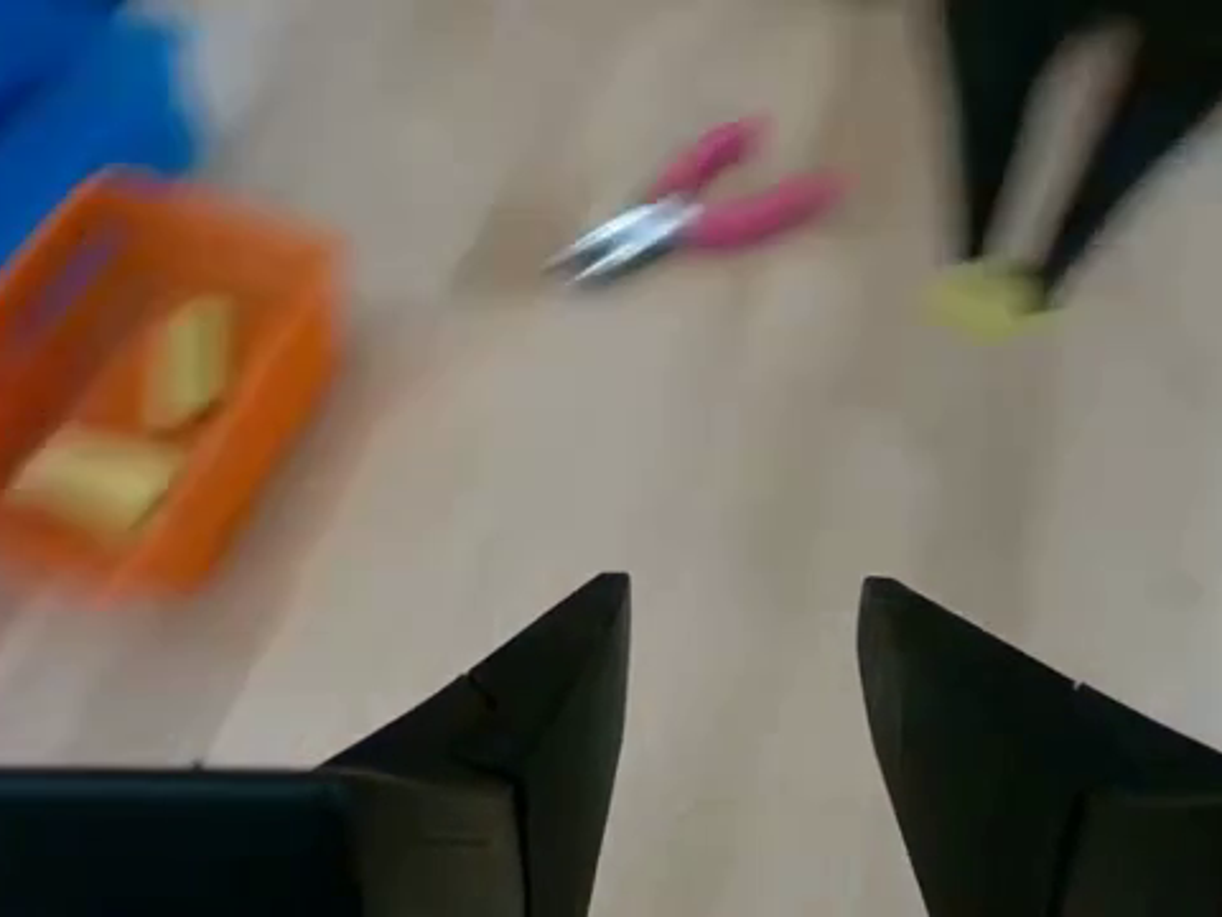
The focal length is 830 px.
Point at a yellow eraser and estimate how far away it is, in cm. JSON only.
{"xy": [189, 365], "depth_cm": 34.9}
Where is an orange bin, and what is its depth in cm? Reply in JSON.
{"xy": [143, 245], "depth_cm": 35.2}
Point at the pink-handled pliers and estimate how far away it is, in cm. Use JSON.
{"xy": [665, 225], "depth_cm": 39.3}
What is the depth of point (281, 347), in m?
0.312
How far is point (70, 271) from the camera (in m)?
0.330
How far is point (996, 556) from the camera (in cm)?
34.2
